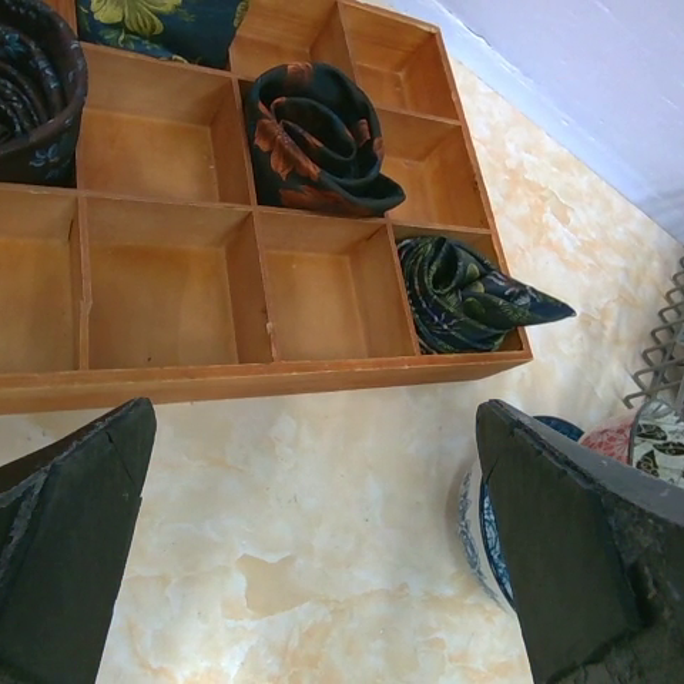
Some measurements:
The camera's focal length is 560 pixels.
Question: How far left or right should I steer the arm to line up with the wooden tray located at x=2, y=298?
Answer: left: 14.8 centimetres

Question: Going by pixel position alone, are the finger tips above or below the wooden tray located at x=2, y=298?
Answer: below

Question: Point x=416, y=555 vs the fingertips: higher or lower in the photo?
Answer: lower

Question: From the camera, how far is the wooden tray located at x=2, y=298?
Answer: about 25.9 centimetres

